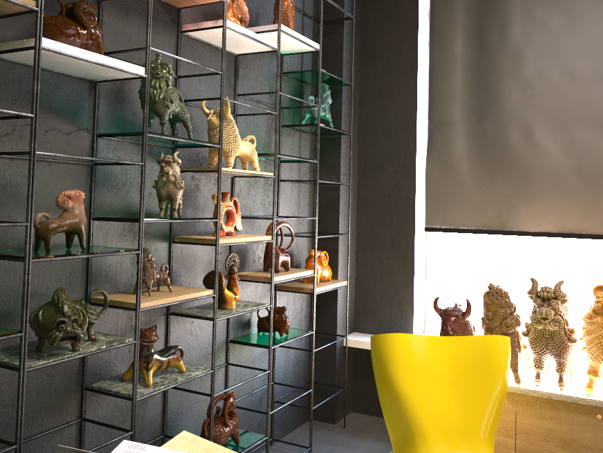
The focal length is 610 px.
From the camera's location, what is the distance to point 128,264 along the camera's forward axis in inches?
105

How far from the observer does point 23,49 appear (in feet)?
6.29

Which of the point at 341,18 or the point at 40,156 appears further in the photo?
the point at 341,18

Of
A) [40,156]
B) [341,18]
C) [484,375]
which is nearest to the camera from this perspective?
[40,156]

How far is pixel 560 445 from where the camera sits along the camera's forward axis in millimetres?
3268

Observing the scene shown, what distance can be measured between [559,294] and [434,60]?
71.1 inches

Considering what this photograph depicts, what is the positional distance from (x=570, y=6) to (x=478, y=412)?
8.32 feet

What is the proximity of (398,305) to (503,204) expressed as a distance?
3.27 feet

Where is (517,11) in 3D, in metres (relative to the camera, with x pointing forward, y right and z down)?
(3.84, 1.40, -1.38)

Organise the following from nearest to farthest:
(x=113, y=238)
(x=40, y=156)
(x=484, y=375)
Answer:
(x=40, y=156) → (x=113, y=238) → (x=484, y=375)

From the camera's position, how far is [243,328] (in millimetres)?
3507

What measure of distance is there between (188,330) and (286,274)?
0.64m

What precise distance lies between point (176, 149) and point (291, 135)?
1.16 metres

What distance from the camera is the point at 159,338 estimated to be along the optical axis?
113 inches

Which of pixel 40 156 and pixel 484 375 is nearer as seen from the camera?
pixel 40 156

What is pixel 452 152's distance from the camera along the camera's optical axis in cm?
409

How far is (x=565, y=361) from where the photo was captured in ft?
10.8

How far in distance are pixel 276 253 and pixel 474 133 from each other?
162cm

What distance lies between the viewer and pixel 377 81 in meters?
4.32

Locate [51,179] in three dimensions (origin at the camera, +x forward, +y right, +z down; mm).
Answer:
(2285, -939, -177)

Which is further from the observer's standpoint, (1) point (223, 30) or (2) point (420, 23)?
(2) point (420, 23)

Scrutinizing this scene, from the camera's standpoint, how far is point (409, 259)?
4.25 m

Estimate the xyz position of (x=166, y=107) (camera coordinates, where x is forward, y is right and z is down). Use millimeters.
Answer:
(2508, -561, -494)
